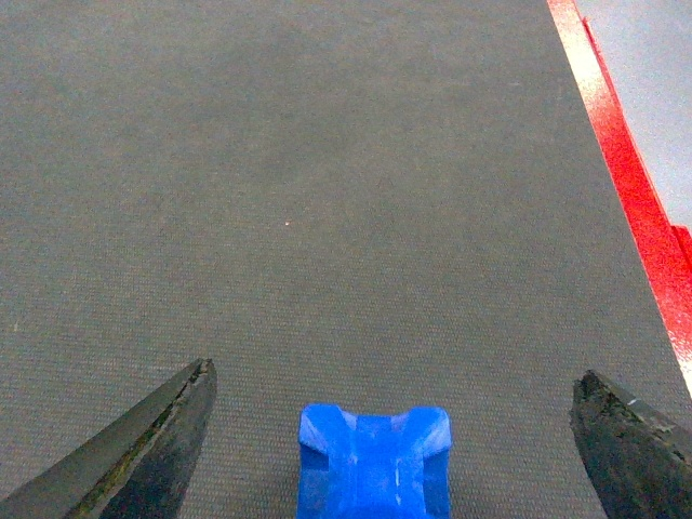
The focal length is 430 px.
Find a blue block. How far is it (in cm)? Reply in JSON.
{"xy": [369, 467], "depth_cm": 11.3}
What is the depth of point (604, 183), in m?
0.298
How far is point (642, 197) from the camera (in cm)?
29.3
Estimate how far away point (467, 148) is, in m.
0.320
